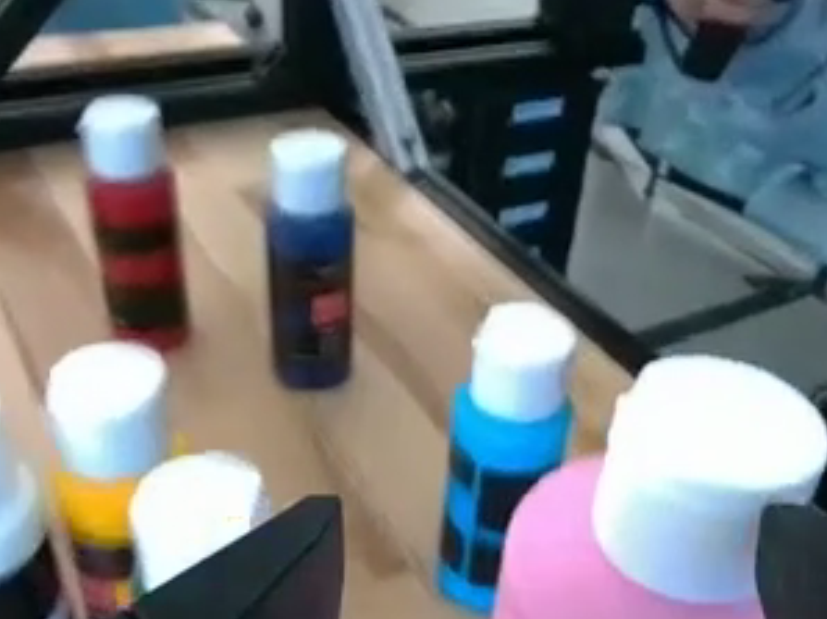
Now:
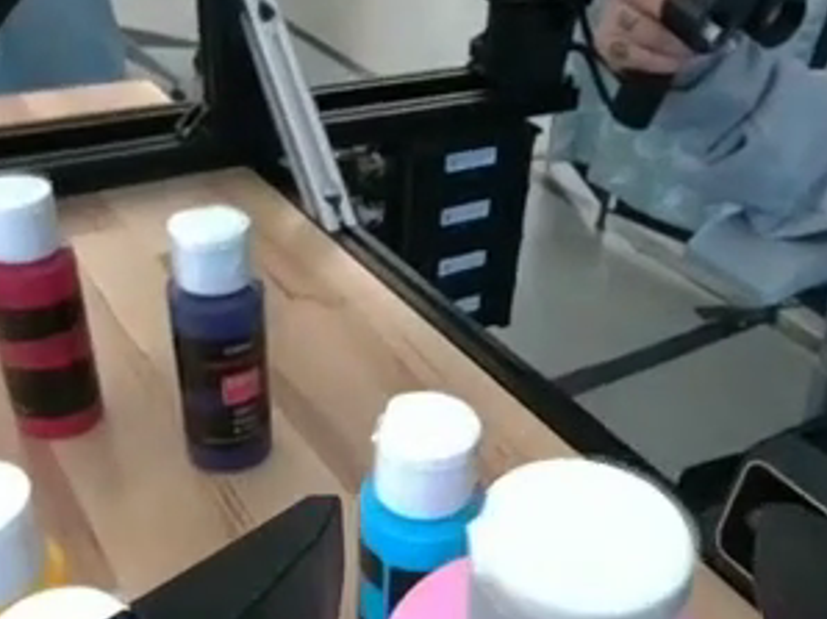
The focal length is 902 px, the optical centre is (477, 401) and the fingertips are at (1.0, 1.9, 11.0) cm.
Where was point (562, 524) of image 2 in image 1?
[700, 414]
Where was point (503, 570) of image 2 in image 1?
[641, 451]
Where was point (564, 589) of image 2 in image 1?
[700, 469]
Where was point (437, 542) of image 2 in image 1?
[531, 448]
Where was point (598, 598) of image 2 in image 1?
[731, 477]
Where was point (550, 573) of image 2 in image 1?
[688, 454]
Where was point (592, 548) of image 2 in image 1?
[729, 434]
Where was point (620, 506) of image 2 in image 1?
[755, 399]
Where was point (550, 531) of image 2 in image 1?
[689, 419]
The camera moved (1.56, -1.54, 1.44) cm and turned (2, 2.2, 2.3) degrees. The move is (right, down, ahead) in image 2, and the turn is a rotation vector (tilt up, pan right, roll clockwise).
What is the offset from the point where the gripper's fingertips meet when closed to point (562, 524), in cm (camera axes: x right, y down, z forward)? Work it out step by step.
Match in image 1: (700, 414)
Lens distortion: small
Without the rotation = (700, 414) rotated by (-2, -2.2, -2.3) degrees = (665, 437)
Shift in x = 665 - 562 = 103 px
Pixels from centre = 665 - 477 = 188 px
Depth = (focal length · move right - pixels from centre · move ahead) / shift = (902 · 1.56 - 188 · 1.44) / 103 = (1407.12 - 270.72) / 103 = 1136.4 / 103 = 11.0 cm
Right of the camera = (x - centre x) · depth / focal length = (562 - 477) · 11.0 / 902 = 1.0 cm
Down from the camera = (y - centre y) · depth / focal length = (524 - 401) · 11.0 / 902 = 1.5 cm
From the fingertips = (right, down, depth) - fingertips = (1.0, 1.5, 11.0) - (1.0, 1.9, 11.0) = (0.0, -0.4, 0.0) cm
Between the fingers? yes
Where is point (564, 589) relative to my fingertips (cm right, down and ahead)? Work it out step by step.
Match in image 1: (700, 469)
Lens distortion: small
Without the rotation = (700, 469) rotated by (-2, -2.2, -2.3) degrees = (667, 492)
Shift in x = 667 - 564 = 103 px
Pixels from centre = 667 - 477 = 190 px
Depth = (focal length · move right - pixels from centre · move ahead) / shift = (902 · 1.56 - 190 · 1.44) / 103 = (1407.12 - 273.6) / 103 = 1133.52 / 103 = 11.0 cm
Right of the camera = (x - centre x) · depth / focal length = (564 - 477) · 11.0 / 902 = 1.1 cm
Down from the camera = (y - centre y) · depth / focal length = (589 - 401) · 11.0 / 902 = 2.3 cm
From the fingertips = (right, down, depth) - fingertips = (1.1, 2.3, 11.0) - (1.0, 1.9, 11.0) = (0.1, 0.4, 0.0) cm
Between the fingers? yes
